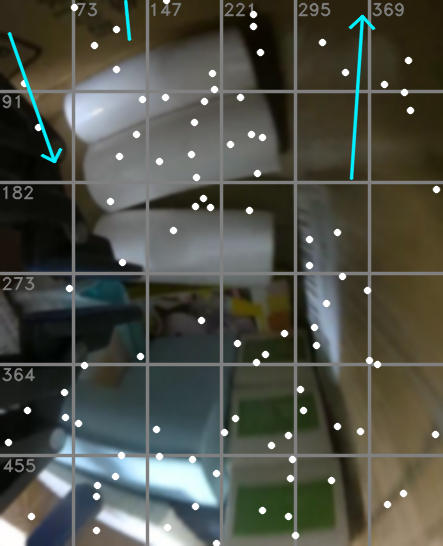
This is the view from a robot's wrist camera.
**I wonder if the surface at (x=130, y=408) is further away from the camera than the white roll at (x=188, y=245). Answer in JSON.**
{"answer": false}

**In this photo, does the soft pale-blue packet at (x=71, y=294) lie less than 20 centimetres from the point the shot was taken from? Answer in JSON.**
{"answer": true}

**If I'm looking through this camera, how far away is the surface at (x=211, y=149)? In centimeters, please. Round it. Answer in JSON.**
{"answer_cm": 13}

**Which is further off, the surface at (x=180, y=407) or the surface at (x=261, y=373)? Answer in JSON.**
{"answer": "surface at (x=261, y=373)"}

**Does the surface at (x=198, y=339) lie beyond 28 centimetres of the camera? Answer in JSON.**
{"answer": false}

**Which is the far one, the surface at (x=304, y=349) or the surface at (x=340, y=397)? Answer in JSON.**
{"answer": "surface at (x=304, y=349)"}

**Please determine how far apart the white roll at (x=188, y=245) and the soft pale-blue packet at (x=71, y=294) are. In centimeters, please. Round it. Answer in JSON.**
{"answer_cm": 7}

